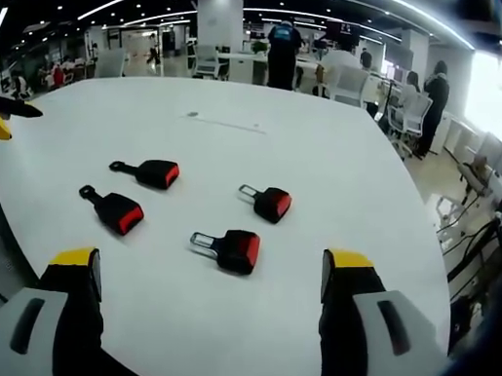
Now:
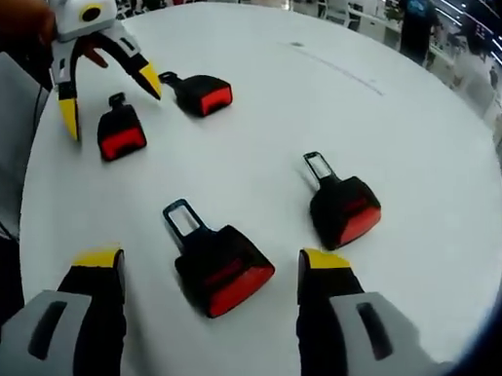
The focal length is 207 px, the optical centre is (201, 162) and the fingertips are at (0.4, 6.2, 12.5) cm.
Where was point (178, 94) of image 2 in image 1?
[139, 177]
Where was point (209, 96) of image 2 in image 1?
[168, 174]
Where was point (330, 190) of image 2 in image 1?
[261, 197]
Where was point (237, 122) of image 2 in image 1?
[188, 185]
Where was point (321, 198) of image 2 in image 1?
[258, 203]
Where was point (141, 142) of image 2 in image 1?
[142, 215]
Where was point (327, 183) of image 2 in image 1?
[257, 196]
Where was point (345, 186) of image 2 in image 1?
[267, 193]
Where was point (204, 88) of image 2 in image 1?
[162, 169]
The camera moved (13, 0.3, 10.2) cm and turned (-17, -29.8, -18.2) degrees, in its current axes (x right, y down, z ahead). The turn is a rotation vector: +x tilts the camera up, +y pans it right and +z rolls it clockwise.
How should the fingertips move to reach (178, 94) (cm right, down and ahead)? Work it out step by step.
Same point in image 1: (139, 177)
Lens distortion: small
Without the rotation = (139, 177) rotated by (17, 29.8, 18.2) degrees = (257, 112)
Disparity in x = 257 - 178 = 79 px
Pixels from centre = 257 - 201 = 56 px
Depth = (focal length · move right - pixels from centre · move ahead) / disparity = (207 · 13 - 56 · 10.2) / 79 = (2691 - 571.2) / 79 = 2119.8 / 79 = 26.8 cm
Right of the camera ≈ -3.0 cm
Down from the camera ≈ -9.3 cm
From the fingertips = (right, down, depth) - fingertips = (-3.0, -9.3, 26.8) - (0.4, 6.2, 12.5) = (-3.4, -15.5, 14.3) cm
Between the fingers? no
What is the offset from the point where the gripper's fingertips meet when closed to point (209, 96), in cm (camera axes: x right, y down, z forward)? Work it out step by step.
Same point in image 1: (168, 174)
Lens distortion: small
Without the rotation = (168, 174) rotated by (17, 29.8, 18.2) degrees = (287, 117)
Disparity in x = 287 - 209 = 78 px
Pixels from centre = 287 - 201 = 86 px
Depth = (focal length · move right - pixels from centre · move ahead) / disparity = (207 · 13 - 86 · 10.2) / 78 = (2691 - 877.2) / 78 = 1813.8 / 78 = 23.3 cm
Right of the camera ≈ 0.9 cm
Down from the camera ≈ -7.6 cm
From the fingertips = (right, down, depth) - fingertips = (0.9, -7.6, 23.3) - (0.4, 6.2, 12.5) = (0.5, -13.8, 10.8) cm
Between the fingers? no
